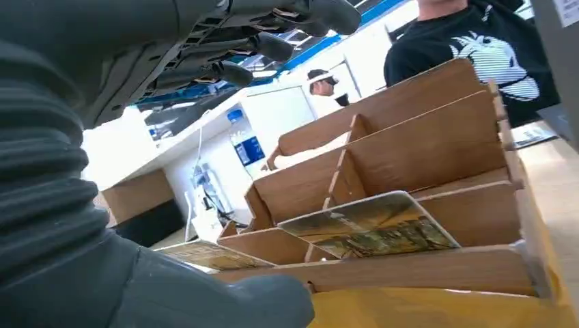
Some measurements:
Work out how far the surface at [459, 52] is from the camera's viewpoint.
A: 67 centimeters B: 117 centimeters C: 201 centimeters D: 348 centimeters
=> A: 67 centimeters
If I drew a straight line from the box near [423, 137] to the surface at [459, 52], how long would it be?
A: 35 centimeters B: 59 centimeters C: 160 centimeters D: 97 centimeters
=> B: 59 centimeters
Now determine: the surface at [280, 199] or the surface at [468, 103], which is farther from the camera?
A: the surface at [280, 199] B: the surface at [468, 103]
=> A: the surface at [280, 199]
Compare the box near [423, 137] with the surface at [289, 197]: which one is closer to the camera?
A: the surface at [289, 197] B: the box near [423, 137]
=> B: the box near [423, 137]
